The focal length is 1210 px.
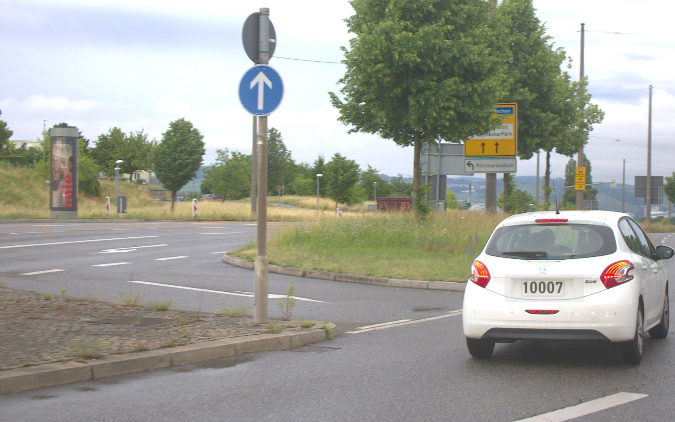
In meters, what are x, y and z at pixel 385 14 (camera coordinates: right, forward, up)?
(1.39, 35.30, 5.67)

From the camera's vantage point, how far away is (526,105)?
40.9 m

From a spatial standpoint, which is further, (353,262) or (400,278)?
(353,262)

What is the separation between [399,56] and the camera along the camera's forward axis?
33746 mm

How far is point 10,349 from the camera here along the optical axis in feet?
36.6

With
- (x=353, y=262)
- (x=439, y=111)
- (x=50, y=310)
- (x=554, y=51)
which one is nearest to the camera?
(x=50, y=310)

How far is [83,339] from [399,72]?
2266cm

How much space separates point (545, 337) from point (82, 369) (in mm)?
4052

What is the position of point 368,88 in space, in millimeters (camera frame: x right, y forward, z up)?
(918, 35707, 3587)

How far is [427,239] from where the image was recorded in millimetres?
31093

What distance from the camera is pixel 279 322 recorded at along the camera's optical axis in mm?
14224

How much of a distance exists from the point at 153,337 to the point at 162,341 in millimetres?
242

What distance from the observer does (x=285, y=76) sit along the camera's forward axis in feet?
45.8

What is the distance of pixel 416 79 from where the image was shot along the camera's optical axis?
113ft

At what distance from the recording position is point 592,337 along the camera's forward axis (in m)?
10.7

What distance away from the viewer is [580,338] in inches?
422

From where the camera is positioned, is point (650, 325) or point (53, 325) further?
point (53, 325)

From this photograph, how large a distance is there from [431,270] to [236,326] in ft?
35.0

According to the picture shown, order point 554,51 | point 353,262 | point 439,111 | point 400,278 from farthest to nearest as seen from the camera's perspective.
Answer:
point 554,51 > point 439,111 > point 353,262 > point 400,278

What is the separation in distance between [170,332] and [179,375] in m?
2.05

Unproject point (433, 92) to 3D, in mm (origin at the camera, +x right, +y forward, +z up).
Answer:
(2720, 34361, 3320)

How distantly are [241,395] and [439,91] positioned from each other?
980 inches

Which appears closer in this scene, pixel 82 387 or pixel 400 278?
pixel 82 387
